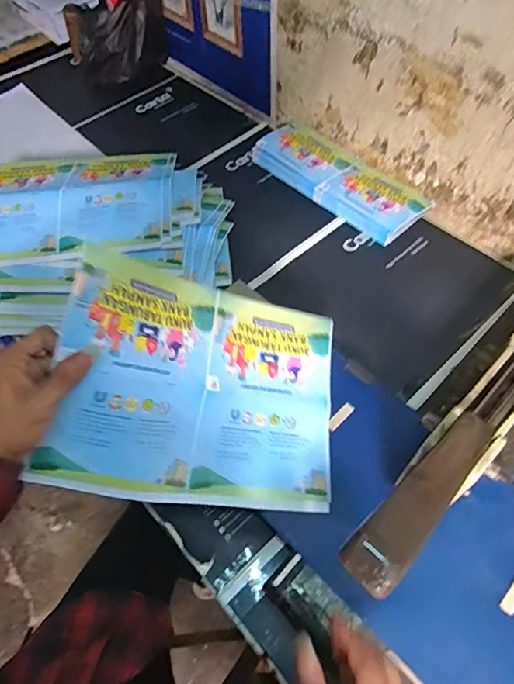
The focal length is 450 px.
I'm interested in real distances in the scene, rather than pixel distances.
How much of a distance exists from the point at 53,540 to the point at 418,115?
4.372 feet

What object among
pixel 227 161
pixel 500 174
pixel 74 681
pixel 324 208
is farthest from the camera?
pixel 227 161

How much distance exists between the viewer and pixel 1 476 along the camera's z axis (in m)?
0.37

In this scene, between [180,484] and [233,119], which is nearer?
[180,484]

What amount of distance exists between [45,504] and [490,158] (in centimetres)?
134.0

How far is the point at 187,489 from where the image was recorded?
0.46 meters

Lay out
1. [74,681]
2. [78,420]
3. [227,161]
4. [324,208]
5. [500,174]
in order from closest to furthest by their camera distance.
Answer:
[78,420]
[74,681]
[500,174]
[324,208]
[227,161]

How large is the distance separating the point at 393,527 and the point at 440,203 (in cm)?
63.3

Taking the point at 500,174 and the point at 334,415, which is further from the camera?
the point at 500,174

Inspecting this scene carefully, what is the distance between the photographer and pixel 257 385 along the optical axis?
50.7 cm

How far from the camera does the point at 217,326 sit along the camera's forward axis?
19.06 inches

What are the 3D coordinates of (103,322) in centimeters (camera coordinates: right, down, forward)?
(-13.3, -1.7, 39.3)

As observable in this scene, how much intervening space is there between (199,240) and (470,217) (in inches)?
16.52

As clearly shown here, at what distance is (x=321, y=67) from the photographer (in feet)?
2.47

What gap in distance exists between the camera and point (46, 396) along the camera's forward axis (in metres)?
0.37

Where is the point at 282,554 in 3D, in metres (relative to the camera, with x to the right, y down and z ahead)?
(0.027, 0.224, 0.478)

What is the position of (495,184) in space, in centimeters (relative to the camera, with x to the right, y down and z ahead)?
(33.7, -22.3, 64.1)

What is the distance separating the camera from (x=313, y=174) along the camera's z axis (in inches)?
30.32

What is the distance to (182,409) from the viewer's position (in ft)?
1.49

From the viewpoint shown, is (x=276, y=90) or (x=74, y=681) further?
(x=276, y=90)

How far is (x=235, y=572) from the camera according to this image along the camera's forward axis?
47.1 cm

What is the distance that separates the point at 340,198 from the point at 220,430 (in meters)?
0.45

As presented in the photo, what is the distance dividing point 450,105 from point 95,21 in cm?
75.8
